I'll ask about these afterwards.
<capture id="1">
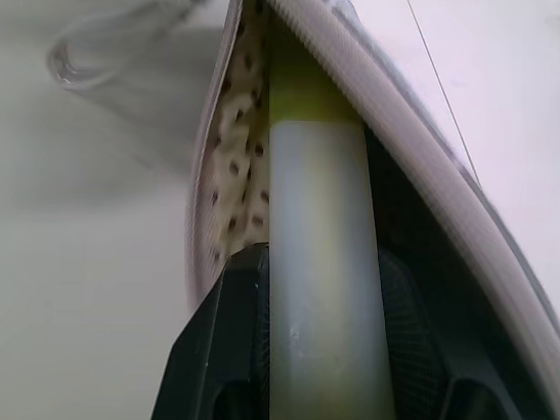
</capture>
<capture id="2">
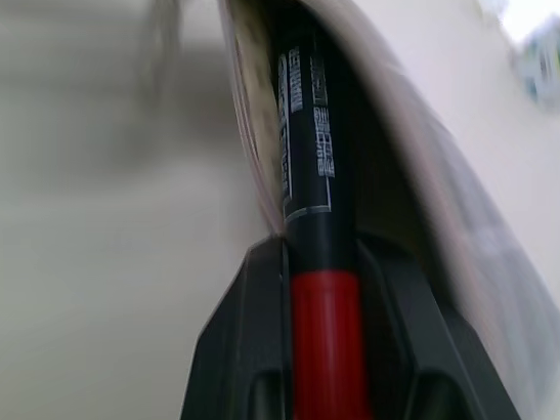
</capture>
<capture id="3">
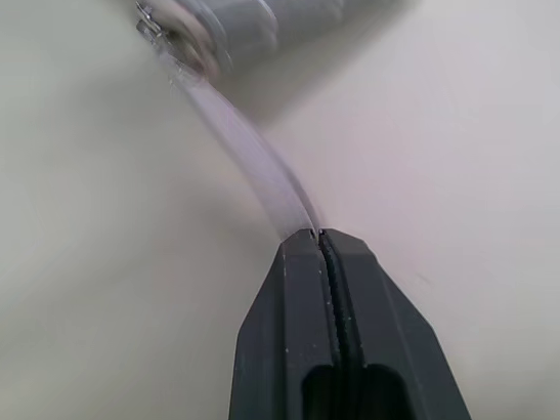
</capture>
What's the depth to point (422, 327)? 0.064 m
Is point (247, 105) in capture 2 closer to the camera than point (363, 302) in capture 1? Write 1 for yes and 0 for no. 0
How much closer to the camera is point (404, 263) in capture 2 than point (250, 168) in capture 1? 0.032 m
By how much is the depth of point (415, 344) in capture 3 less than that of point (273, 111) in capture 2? 0.051 m
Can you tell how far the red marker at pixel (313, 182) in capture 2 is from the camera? 0.092 m
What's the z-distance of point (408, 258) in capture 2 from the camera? 0.077 m
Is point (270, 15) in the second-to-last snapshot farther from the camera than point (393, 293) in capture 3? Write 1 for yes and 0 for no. 1
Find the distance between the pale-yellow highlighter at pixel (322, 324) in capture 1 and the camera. 0.070 m
